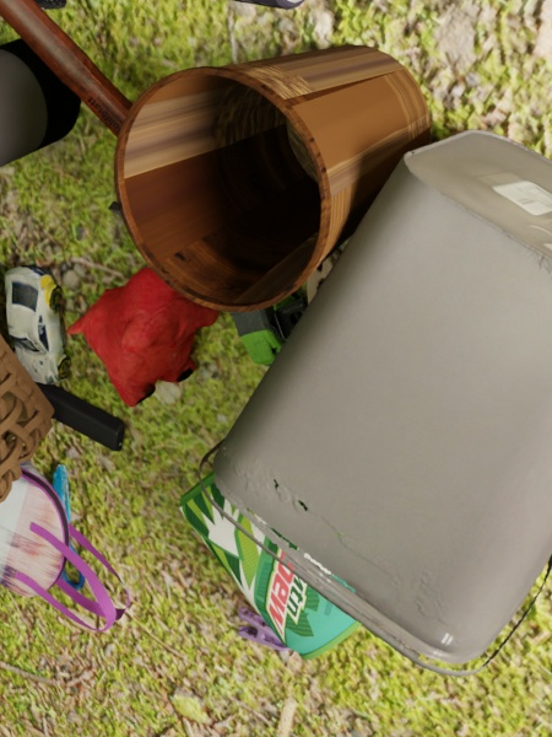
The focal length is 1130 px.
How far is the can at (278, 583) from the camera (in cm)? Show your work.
Endpoints: (182, 495), (334, 647)
Physical span ≈ 15.6 cm
Span in pixels = √((334 - 182)² + (647 - 495)²) = 215 px
Depth = focal length · physical span / span in pixels = 1130 · 15.6 / 215 = 82.0 cm
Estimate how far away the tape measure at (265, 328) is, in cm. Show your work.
Endpoints: (234, 327), (308, 302)
Physical span ≈ 5.3 cm
Span in pixels = √((308 - 234)² + (327 - 302)²) = 78 px
Depth = focal length · physical span / span in pixels = 1130 · 5.3 / 78 = 76.8 cm
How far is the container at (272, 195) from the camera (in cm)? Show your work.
Endpoints: (116, 144), (428, 142)
Physical span ≈ 18.1 cm
Span in pixels = √((428 - 116)² + (144 - 142)²) = 312 px
Depth = focal length · physical span / span in pixels = 1130 · 18.1 / 312 = 65.6 cm
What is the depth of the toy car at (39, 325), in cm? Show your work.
Endpoints: (32, 266), (39, 383)
Physical span ≈ 9.8 cm
Span in pixels = √((39 - 32)² + (383 - 266)²) = 117 px
Depth = focal length · physical span / span in pixels = 1130 · 9.8 / 117 = 94.6 cm
